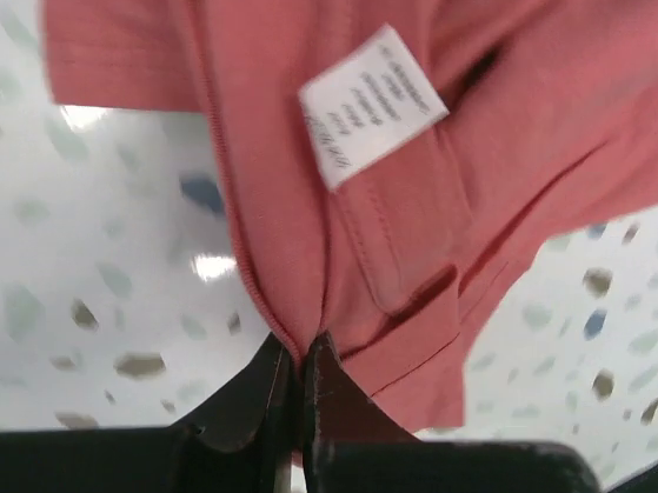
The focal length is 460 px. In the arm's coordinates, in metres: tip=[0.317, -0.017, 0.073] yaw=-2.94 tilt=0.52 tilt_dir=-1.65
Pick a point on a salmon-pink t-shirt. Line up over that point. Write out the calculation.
Salmon-pink t-shirt: pixel (532, 115)
Where the gripper would land: (287, 272)
Gap right in the picture ~ 0.079 m
Gap up in the picture ~ 0.069 m
Picture right, in the arm's axes = (cos(yaw), sin(yaw)) = (cos(-2.94), sin(-2.94)) = (-0.980, -0.200)
Picture up, in the arm's axes = (-sin(yaw), cos(yaw)) = (0.200, -0.980)
Move = gap right * picture right + gap up * picture up = 0.079 * (-0.980, -0.200) + 0.069 * (0.200, -0.980) = (-0.064, -0.083) m
Goal = tip + move = (0.317, -0.017) + (-0.064, -0.083) = (0.253, -0.100) m
Length of the move = sqrt((-0.064)**2 + (-0.083)**2) = 0.105 m
Lined up already (within 0.02 m)? 0.105 >= 0.02, so no
